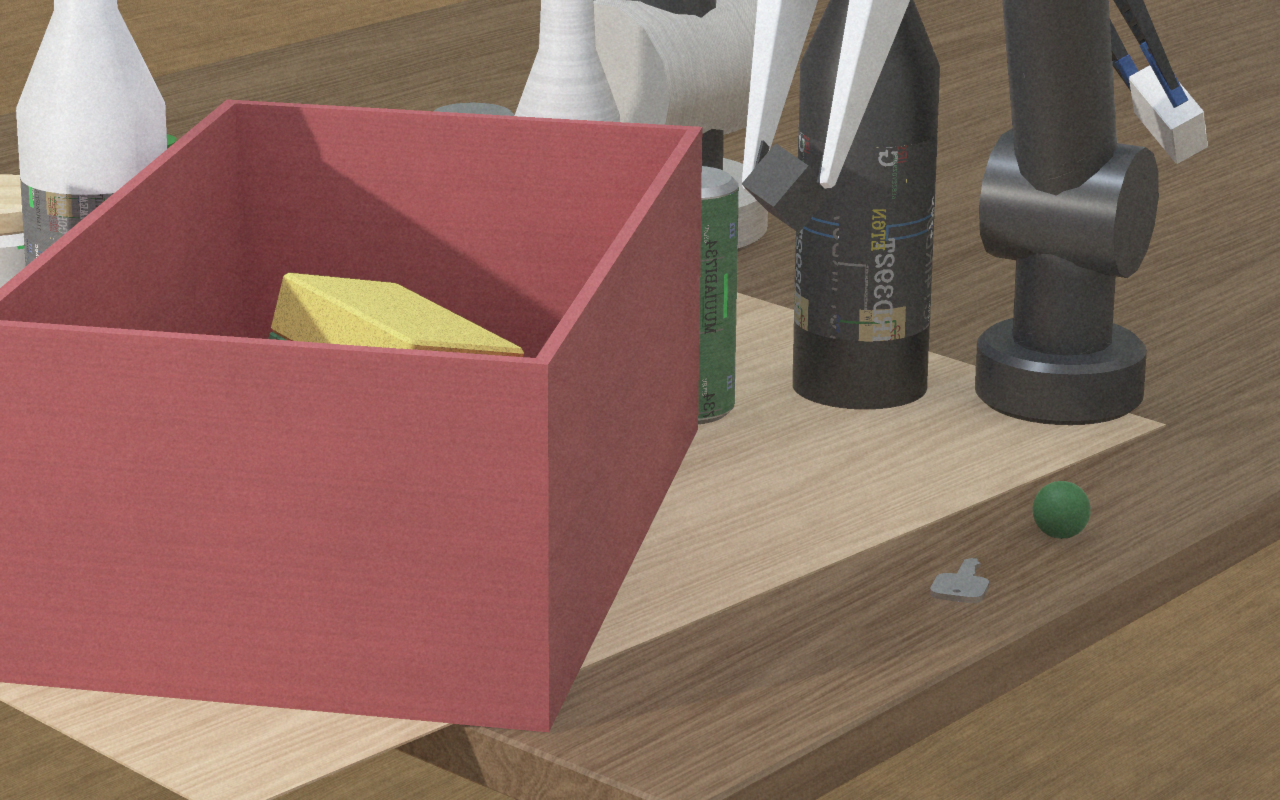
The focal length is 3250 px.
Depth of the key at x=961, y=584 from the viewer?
Roughly 1.6 m.
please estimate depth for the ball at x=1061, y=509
Roughly 1.6 m.
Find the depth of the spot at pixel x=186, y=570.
About 1.4 m from the camera.
